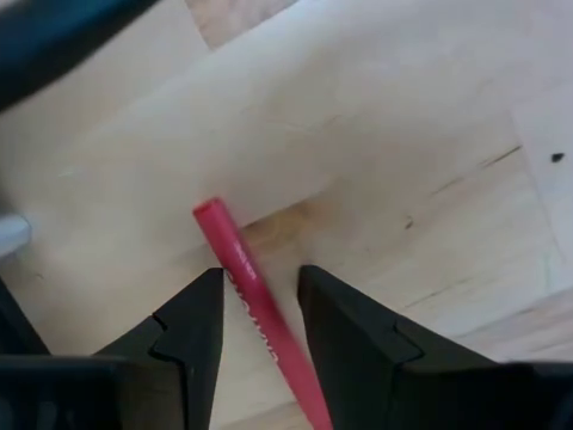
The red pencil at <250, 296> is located 0.8 cm from the end effector's fingertips.
